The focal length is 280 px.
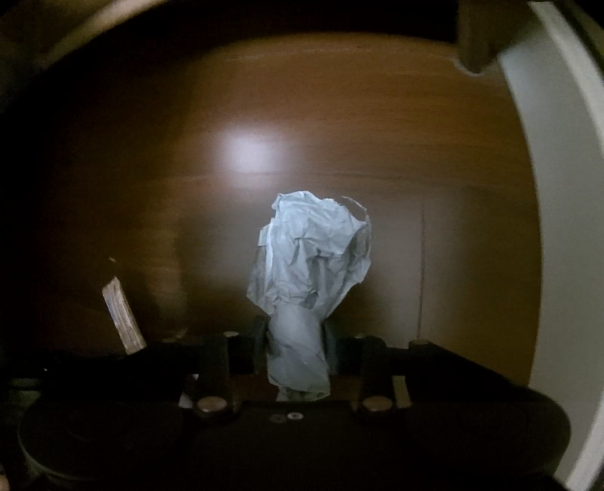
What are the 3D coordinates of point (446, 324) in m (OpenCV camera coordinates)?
(0.114, 0.048, 0.175)

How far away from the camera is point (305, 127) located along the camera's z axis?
0.207 meters

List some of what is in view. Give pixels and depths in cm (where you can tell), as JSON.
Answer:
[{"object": "wooden furniture leg", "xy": [478, 42]}, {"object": "crumpled pale blue tissue", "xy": [313, 252], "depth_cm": 12.2}, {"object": "wrapper", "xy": [122, 315]}]

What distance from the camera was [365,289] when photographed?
0.629 feet

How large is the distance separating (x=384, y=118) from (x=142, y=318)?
270mm

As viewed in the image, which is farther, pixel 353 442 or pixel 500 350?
pixel 500 350

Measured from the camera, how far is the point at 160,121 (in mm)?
240

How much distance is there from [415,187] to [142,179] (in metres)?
0.239

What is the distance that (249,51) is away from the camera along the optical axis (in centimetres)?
22.5

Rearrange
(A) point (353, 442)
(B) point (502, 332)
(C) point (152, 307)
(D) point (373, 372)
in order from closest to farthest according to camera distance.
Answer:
(A) point (353, 442) < (D) point (373, 372) < (B) point (502, 332) < (C) point (152, 307)

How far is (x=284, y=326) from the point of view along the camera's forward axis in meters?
0.118

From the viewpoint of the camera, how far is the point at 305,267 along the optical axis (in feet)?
0.398

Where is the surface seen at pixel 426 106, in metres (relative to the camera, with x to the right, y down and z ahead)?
(0.112, -0.123, 0.185)

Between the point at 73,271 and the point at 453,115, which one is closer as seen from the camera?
the point at 453,115

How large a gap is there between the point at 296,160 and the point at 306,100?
2.27 inches

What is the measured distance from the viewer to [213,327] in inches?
8.42

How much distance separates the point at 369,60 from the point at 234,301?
24.0 cm

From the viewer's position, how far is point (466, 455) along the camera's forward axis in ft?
0.112
